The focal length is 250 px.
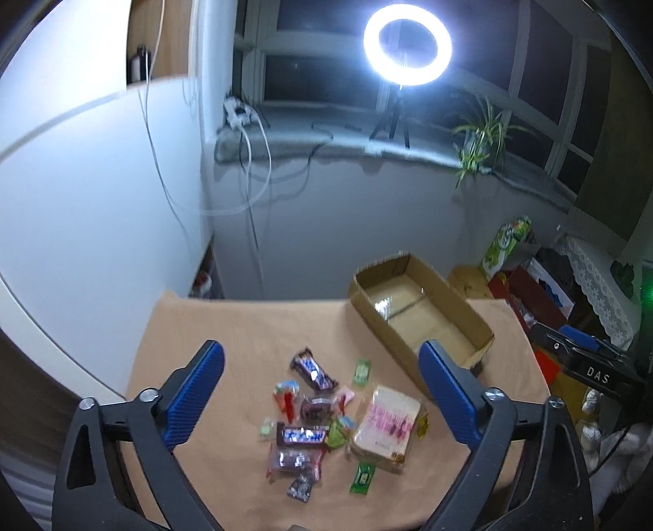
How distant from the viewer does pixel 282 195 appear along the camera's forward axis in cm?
73.5

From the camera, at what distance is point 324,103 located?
118.1cm

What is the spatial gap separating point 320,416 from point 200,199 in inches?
25.20

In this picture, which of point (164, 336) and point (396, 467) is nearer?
point (396, 467)

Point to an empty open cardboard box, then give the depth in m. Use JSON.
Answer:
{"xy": [420, 314], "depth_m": 0.466}

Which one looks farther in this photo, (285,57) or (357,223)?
(285,57)

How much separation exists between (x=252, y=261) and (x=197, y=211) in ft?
1.039

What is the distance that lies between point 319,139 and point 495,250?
0.835 m

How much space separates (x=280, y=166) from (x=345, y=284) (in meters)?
0.541

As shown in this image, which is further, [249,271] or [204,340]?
[249,271]

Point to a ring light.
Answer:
[408,44]

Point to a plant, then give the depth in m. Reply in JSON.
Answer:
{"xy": [480, 143], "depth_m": 0.582}

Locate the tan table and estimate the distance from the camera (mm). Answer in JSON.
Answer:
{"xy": [244, 326], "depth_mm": 416}

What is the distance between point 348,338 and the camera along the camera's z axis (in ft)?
1.385

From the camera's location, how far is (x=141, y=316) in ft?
1.197

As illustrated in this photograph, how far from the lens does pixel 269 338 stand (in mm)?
407

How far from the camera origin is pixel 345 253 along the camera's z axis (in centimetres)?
90.7

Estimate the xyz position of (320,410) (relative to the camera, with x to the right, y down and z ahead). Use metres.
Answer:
(-0.002, 0.189, 0.304)

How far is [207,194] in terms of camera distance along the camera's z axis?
0.696 metres

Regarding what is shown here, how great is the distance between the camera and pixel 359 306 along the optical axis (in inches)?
17.67

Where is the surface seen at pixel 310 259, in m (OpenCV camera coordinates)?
(-0.042, -0.041, 0.921)
